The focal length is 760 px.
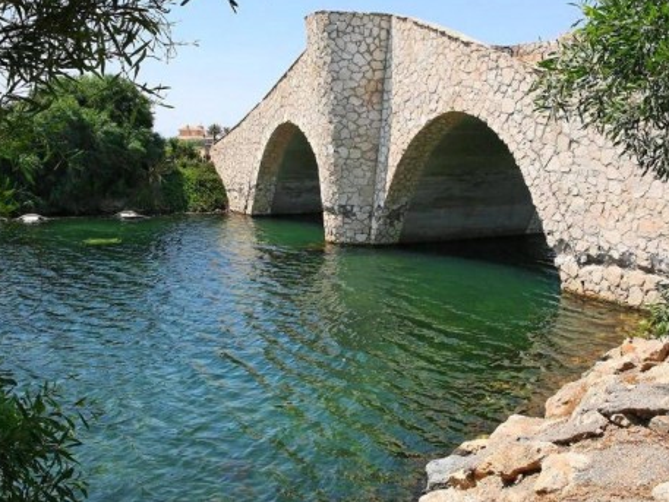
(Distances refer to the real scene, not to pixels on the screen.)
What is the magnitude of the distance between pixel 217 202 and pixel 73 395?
84.1 feet

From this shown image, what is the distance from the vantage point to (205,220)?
30.2m

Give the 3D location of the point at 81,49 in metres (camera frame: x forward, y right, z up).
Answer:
(3.01, -1.00, 0.79)

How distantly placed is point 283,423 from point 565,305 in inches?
306

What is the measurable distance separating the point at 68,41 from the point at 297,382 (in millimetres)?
7473

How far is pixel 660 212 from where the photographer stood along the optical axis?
12898 millimetres

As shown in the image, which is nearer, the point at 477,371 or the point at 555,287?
the point at 477,371

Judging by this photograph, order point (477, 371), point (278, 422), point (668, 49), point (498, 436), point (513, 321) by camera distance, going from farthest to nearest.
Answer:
1. point (513, 321)
2. point (477, 371)
3. point (278, 422)
4. point (498, 436)
5. point (668, 49)

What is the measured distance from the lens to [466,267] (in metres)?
19.0

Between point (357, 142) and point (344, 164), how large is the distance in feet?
2.42

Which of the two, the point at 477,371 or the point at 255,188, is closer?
the point at 477,371

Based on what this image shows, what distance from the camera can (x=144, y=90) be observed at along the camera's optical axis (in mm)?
3216

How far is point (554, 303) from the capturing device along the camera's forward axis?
1470cm

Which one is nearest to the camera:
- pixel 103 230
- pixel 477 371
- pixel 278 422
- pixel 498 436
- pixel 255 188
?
pixel 498 436

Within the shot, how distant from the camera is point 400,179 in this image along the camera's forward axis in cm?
2108

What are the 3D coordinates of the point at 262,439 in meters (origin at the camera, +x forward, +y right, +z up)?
(8.08, -0.76, -2.01)

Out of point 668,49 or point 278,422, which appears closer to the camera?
point 668,49

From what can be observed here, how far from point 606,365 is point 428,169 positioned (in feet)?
43.3

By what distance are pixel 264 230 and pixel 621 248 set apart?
15305 mm

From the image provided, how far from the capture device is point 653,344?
28.4 feet

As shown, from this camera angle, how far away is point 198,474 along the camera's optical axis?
7.22 m

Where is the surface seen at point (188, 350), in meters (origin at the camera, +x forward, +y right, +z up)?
(11.52, -2.21, -1.50)

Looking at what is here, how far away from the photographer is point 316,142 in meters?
23.0
